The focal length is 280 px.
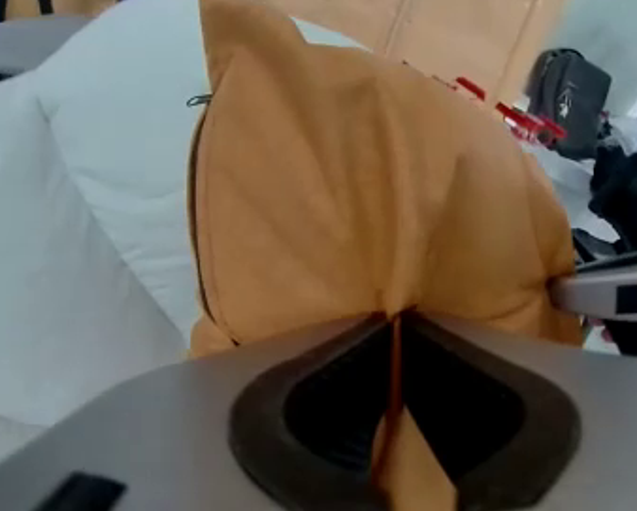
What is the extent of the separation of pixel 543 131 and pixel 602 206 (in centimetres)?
33.1

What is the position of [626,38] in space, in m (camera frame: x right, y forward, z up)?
(1.200, 0.465, 0.780)

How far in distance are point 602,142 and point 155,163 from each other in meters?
1.46

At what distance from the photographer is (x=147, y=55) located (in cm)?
20.7

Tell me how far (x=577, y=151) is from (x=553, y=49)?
0.41 m

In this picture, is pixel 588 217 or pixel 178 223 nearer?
pixel 178 223

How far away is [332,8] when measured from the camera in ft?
1.74

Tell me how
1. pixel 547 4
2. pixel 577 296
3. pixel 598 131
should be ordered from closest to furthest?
pixel 577 296, pixel 547 4, pixel 598 131

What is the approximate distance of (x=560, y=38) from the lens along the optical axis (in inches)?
22.80

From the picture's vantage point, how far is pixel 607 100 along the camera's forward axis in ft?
2.25

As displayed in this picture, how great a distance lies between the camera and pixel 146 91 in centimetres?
22.0

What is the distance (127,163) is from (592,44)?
1.42 metres

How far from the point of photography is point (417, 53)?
1.867ft

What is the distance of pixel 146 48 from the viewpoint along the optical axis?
0.20 meters

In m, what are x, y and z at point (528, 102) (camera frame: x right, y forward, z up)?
(0.772, 0.750, 0.535)

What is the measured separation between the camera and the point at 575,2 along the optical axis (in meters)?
0.46

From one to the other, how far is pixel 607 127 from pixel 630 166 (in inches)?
25.10

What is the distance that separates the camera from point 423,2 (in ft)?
1.54

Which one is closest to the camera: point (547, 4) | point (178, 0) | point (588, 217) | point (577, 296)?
point (577, 296)

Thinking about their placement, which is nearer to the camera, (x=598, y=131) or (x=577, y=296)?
(x=577, y=296)

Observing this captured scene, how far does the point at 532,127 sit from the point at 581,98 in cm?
51.5

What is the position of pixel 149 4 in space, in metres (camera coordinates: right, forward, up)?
(-0.177, 0.191, 0.214)

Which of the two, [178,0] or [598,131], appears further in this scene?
[598,131]
